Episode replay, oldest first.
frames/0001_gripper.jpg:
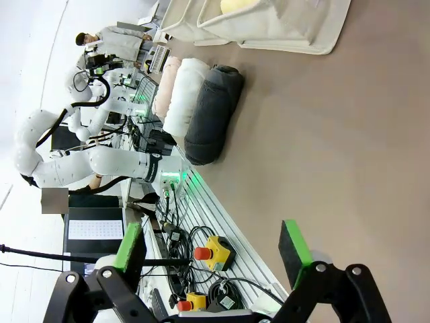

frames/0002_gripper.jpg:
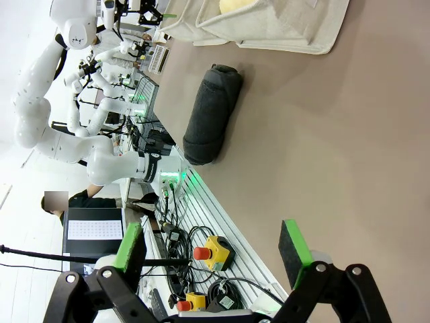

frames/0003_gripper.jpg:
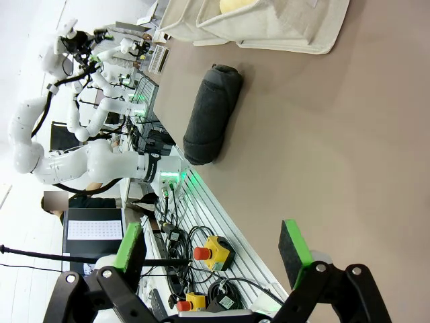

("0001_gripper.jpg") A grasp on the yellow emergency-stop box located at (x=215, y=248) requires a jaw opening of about 9.8 centimetres.
